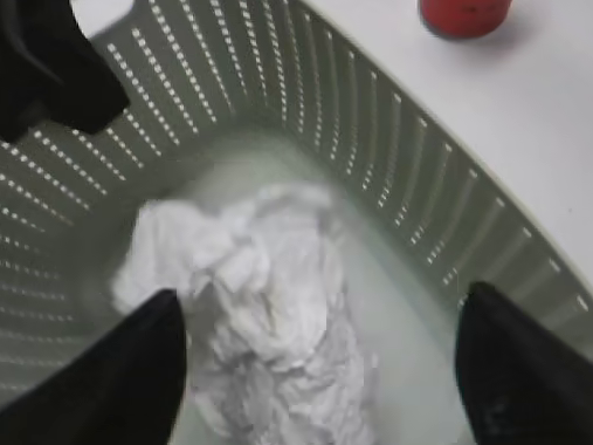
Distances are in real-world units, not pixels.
**Let me check the distance from the spot at pixel (61,329) to the spot at pixel (524,442).**
approx 23.5 centimetres

**Estimate the distance between the camera and the spot at pixel (523,326).**
Close to 9.8 centimetres.

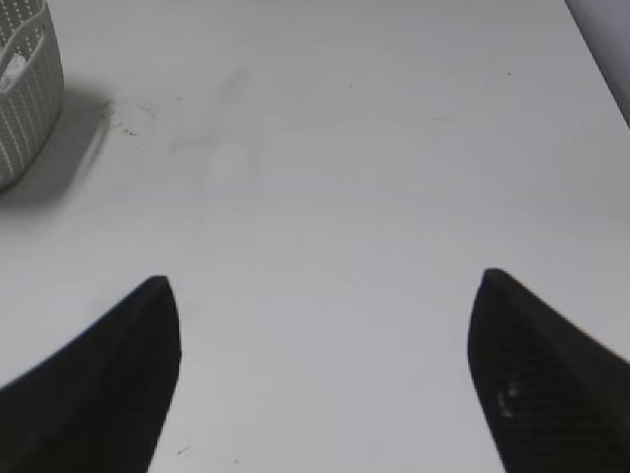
**Let me check the distance from the spot at pixel (208,87) to the spot at pixel (170,300).**
approx 39.7 centimetres

**Estimate the distance between the camera and the spot at pixel (208,87).**
Close to 48.2 centimetres.

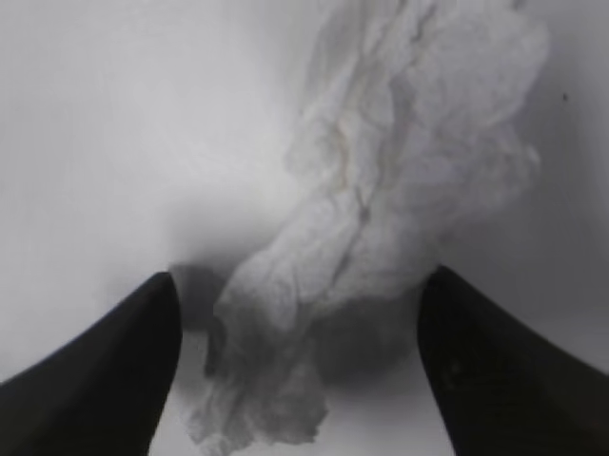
**Let me check the distance from the spot at pixel (439,181) to the spot at pixel (483,360).**
approx 4.1 centimetres

**Estimate the distance between the camera and the spot at pixel (88,22).**
Close to 10.5 centimetres.

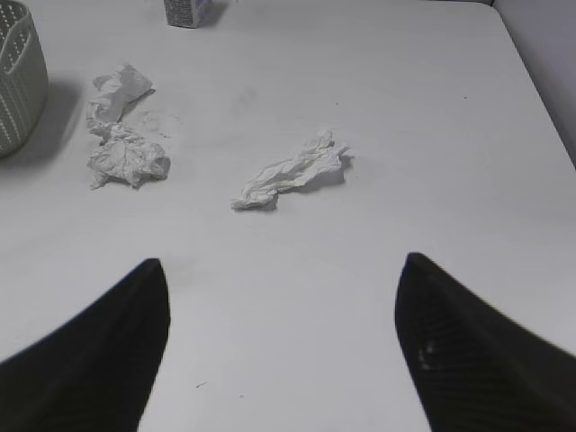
**Let me check the distance from the spot at pixel (443,100) to the spot at pixel (305,62).**
approx 16.5 centimetres

**Estimate the distance between the camera and the spot at pixel (492,80).**
Close to 50.3 centimetres.

